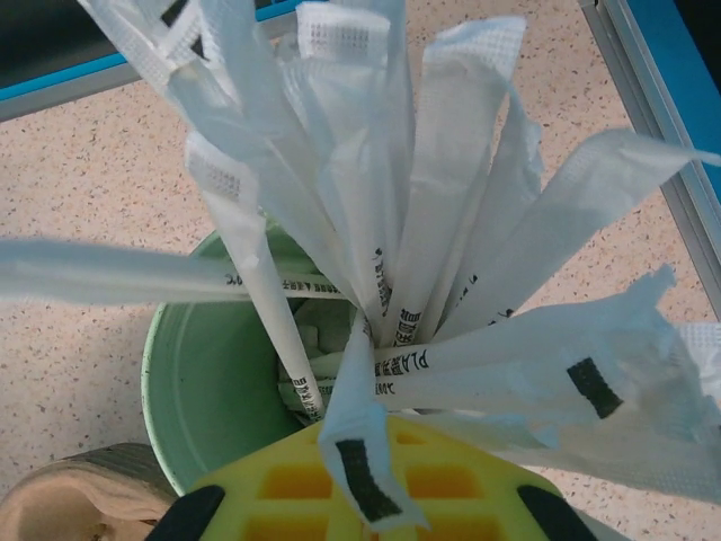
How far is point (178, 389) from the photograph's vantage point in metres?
0.139

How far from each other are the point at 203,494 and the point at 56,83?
0.396 meters

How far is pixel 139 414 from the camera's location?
284mm

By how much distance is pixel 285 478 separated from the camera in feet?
0.227

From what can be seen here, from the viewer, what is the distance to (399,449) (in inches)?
2.90

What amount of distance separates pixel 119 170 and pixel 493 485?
336mm

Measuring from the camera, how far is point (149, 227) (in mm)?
307

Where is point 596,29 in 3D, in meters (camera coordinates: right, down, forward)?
(0.173, -0.181, 0.322)

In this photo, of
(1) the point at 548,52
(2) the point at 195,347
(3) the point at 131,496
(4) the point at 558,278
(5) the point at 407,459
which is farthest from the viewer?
(1) the point at 548,52

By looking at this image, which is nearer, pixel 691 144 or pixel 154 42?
pixel 154 42

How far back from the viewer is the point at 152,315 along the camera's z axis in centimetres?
29.5

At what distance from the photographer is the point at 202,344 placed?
5.98 inches

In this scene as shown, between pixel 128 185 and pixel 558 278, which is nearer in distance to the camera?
pixel 558 278

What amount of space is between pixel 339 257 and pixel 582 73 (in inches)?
11.10

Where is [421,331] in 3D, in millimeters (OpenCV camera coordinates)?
(17, 16, 124)

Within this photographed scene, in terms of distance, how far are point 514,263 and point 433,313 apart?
0.026 meters

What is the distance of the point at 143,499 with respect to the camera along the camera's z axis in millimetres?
188

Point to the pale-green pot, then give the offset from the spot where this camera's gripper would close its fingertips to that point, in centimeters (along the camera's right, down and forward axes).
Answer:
[208, 383], offset (-5.6, 0.4, 6.4)
